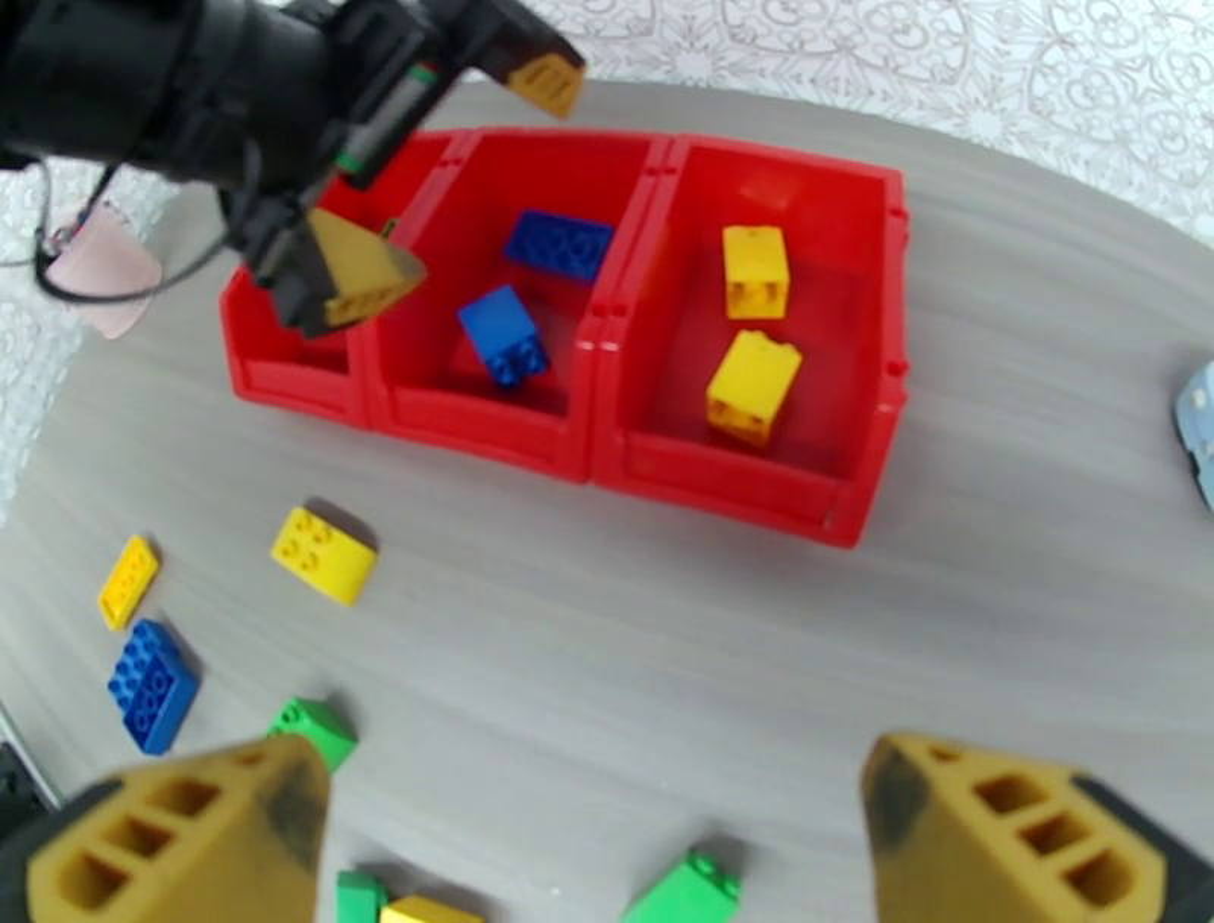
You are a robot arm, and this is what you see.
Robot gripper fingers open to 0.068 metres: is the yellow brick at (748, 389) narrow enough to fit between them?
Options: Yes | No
Yes
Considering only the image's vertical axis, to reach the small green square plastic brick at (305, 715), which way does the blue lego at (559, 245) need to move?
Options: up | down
down
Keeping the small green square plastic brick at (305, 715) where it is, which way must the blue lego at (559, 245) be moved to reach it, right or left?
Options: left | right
left
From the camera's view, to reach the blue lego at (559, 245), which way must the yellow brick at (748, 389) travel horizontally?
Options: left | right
left
